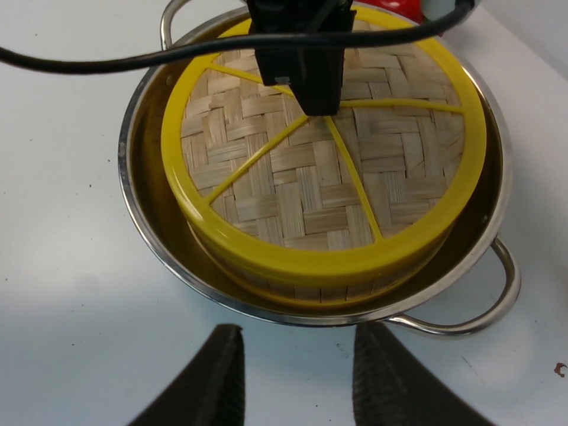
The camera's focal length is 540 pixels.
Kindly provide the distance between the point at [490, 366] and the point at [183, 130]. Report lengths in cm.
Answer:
27.9 centimetres.
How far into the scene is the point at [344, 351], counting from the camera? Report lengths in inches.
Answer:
15.6 inches.
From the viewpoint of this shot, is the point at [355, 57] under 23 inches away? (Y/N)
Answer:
Y.
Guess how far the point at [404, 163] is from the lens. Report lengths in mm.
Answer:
358 millimetres.
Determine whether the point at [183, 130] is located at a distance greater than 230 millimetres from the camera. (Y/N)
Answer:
Y.
